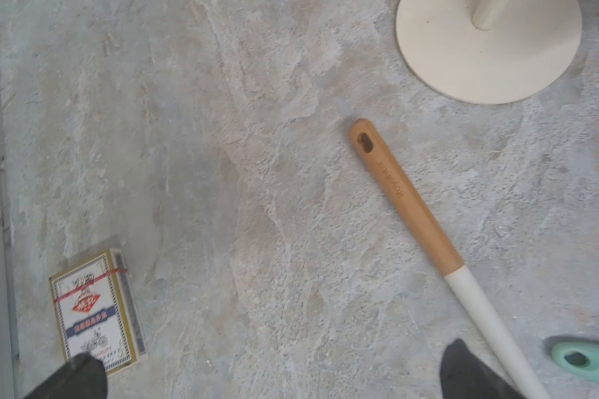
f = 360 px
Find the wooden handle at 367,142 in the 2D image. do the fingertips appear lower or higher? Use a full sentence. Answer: The fingertips are lower in the 2D image.
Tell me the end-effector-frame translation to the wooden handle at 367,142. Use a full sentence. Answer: In the gripper's frame, the offset from the fingertips to the wooden handle at 367,142 is 71 mm to the right, 29 mm down and 194 mm forward.
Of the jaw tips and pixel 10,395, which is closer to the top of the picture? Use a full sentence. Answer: The jaw tips are closer to the top edge than pixel 10,395.
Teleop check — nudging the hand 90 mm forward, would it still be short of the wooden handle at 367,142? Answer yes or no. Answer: yes
